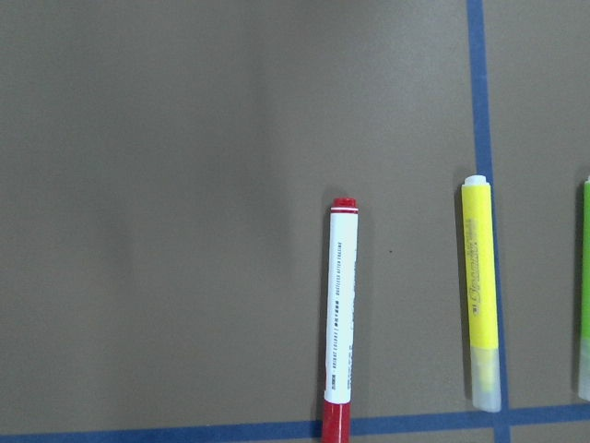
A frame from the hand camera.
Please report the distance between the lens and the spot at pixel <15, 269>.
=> around 24.8 centimeters
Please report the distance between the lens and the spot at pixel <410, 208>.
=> around 25.9 centimeters
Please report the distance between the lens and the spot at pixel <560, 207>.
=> around 26.1 centimeters
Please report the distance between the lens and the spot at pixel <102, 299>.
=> around 24.9 centimeters
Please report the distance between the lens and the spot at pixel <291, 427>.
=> around 25.3 centimeters
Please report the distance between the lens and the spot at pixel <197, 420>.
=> around 25.1 centimeters
